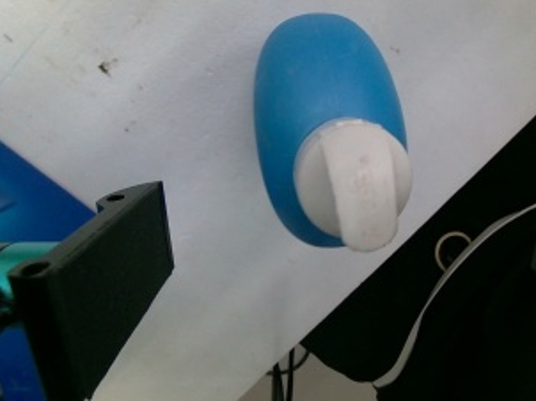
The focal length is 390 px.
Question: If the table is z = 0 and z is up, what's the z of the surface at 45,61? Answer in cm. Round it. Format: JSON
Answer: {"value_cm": 0}

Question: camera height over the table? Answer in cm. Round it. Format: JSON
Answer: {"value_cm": 29}

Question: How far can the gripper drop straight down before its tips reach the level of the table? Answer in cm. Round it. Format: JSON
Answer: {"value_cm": 19}

